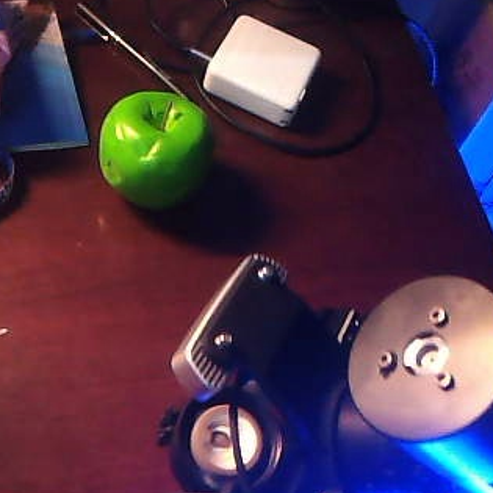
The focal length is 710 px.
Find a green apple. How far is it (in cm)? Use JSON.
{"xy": [155, 143], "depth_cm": 46.5}
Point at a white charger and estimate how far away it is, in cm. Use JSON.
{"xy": [260, 71], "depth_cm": 57.6}
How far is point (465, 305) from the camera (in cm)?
24.1
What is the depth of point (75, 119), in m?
0.55
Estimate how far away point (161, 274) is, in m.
0.49
